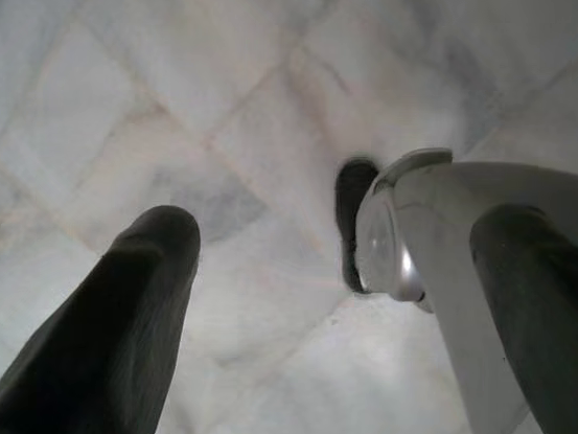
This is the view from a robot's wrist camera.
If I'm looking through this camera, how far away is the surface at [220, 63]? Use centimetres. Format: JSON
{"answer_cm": 58.0}
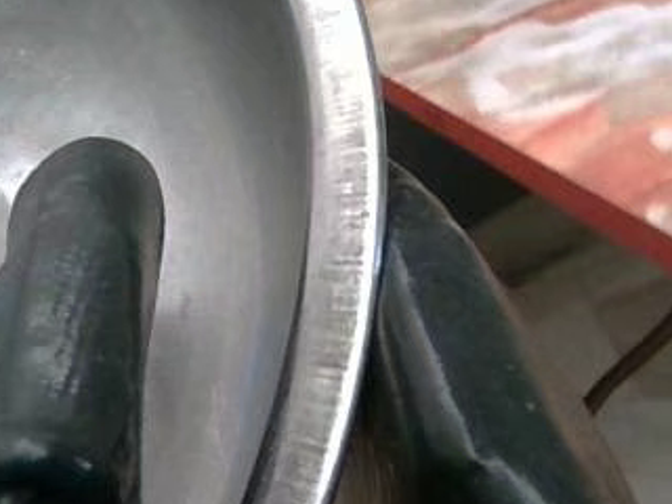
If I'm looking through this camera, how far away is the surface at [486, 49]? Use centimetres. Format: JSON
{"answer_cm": 39.7}
